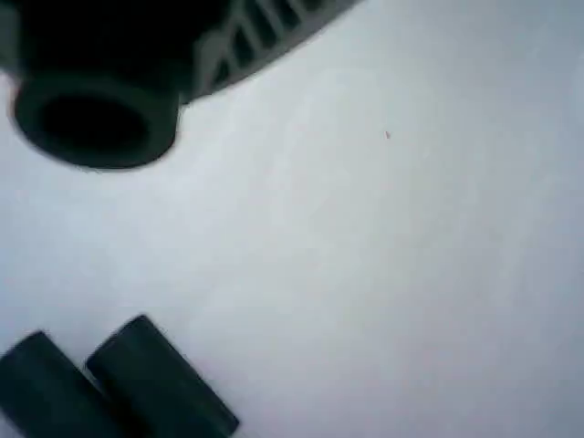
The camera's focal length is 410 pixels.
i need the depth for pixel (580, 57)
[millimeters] The depth is 231 mm.
